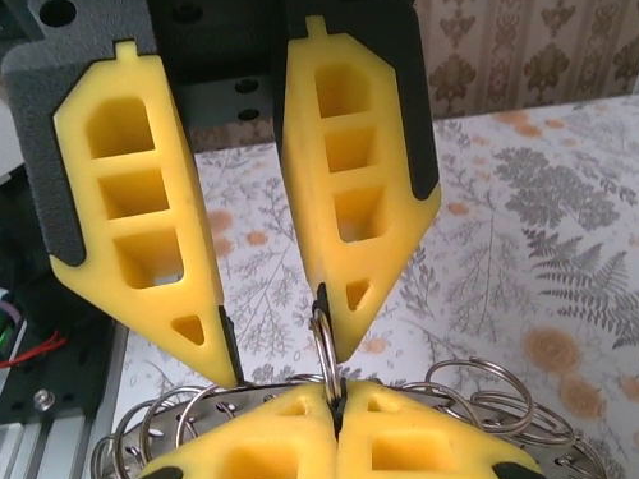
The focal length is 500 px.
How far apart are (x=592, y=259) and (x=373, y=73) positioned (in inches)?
16.27

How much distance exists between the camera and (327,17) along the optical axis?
0.094 m

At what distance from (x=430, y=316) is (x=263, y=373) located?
13.8cm

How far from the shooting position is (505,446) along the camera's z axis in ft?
0.222

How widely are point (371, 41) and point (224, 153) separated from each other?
53.9 cm

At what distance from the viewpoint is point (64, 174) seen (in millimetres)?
88

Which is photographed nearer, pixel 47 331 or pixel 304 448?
pixel 304 448

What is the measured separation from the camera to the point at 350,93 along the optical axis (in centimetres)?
10.1

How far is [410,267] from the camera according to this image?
0.444 m

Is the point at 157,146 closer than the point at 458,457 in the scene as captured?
No

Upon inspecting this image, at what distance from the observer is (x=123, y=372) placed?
0.385 metres

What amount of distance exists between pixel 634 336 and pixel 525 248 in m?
0.114

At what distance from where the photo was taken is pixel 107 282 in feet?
0.299

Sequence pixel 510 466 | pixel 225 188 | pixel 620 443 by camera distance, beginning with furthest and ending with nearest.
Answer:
1. pixel 225 188
2. pixel 620 443
3. pixel 510 466

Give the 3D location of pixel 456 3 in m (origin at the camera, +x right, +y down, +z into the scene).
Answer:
(0.176, -0.304, 0.621)

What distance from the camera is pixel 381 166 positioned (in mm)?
96

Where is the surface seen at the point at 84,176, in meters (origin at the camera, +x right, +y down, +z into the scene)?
(-0.042, -0.011, 0.089)

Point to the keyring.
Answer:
[323, 340]
